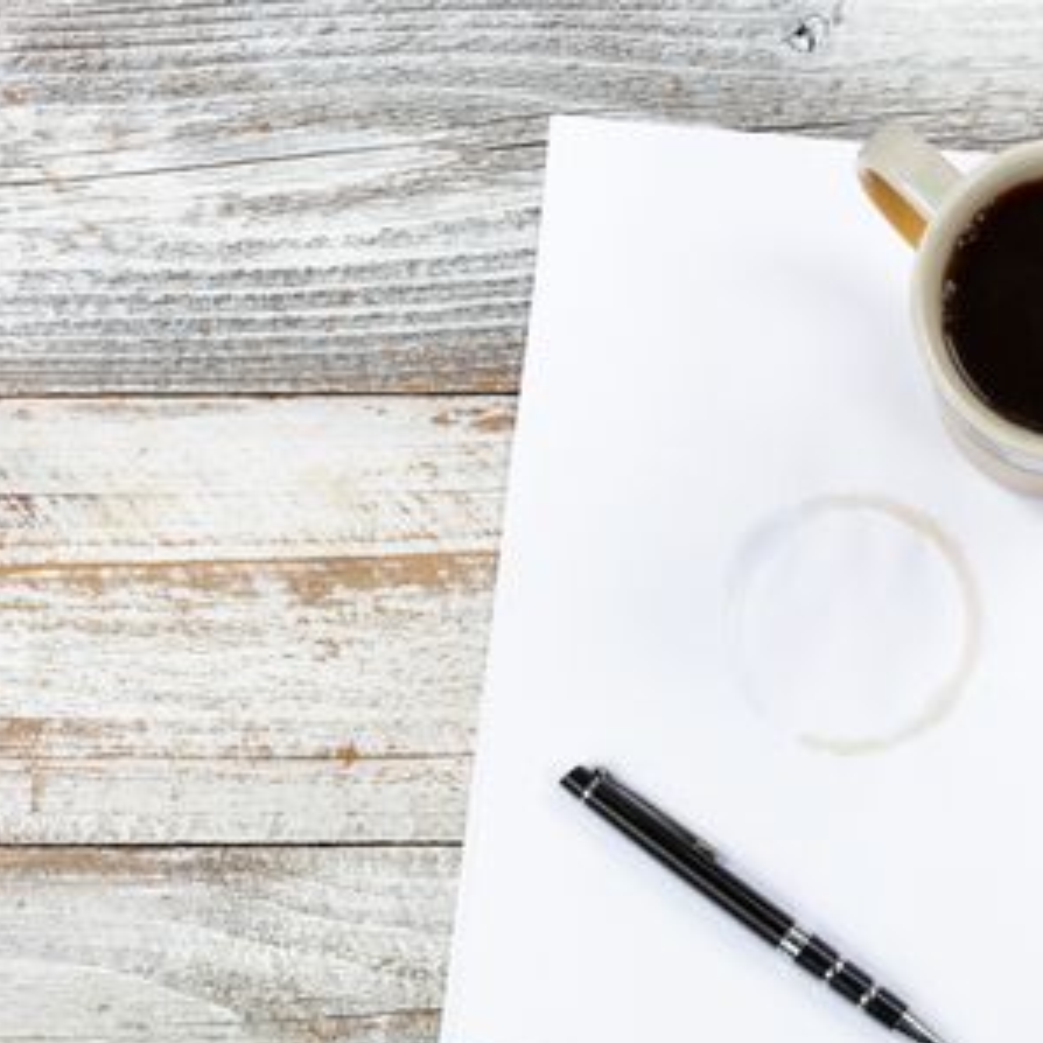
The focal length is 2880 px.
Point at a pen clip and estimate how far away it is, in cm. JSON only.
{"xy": [652, 817], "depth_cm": 82.4}
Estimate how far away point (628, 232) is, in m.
0.843
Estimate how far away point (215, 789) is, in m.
0.854
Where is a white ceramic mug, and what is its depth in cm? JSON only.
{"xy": [950, 218], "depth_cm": 77.5}
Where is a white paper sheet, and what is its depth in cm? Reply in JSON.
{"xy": [834, 666], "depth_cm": 83.4}
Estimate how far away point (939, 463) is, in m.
0.832
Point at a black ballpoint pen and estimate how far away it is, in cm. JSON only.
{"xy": [743, 901], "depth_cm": 82.0}
